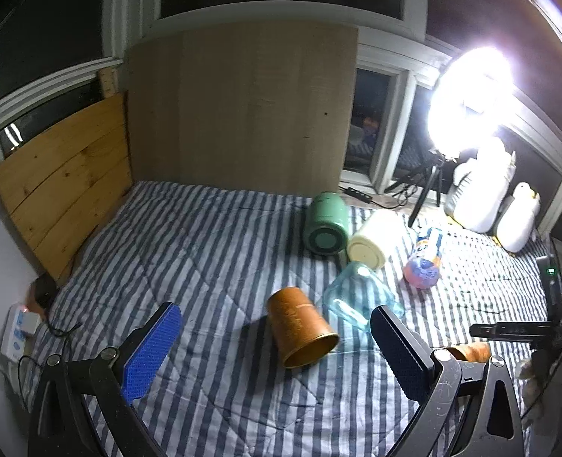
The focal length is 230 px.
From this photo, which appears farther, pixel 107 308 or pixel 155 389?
pixel 107 308

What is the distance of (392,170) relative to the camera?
1.811 feet

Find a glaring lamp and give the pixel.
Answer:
(469, 101)

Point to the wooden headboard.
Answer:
(62, 183)

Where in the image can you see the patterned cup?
[469, 351]

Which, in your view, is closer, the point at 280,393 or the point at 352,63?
the point at 280,393

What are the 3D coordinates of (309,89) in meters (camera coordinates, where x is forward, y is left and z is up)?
(0.398, -0.057, 0.278)

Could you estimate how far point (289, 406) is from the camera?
0.21m

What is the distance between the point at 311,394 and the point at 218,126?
0.52 meters

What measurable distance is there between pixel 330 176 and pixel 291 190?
0.09m

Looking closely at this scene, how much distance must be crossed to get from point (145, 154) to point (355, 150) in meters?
0.57

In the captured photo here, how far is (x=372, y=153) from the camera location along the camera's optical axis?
0.57 metres

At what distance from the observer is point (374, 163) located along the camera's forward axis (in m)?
0.57

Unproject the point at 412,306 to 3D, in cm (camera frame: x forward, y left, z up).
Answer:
(31.8, -21.7, -12.7)

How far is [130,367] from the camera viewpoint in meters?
0.06

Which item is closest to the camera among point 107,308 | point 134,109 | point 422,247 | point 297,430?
point 297,430

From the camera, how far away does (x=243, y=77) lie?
400 mm

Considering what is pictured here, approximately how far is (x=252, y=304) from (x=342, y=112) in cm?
39.3

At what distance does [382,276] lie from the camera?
0.36m

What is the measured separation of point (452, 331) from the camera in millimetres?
276
